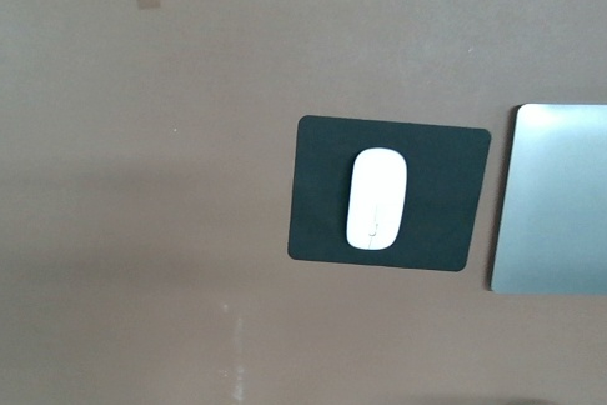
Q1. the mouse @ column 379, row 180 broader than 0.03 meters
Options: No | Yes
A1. Yes

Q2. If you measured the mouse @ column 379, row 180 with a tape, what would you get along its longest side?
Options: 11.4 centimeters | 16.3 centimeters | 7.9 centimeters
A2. 11.4 centimeters

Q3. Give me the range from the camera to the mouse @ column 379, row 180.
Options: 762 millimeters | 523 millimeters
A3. 523 millimeters

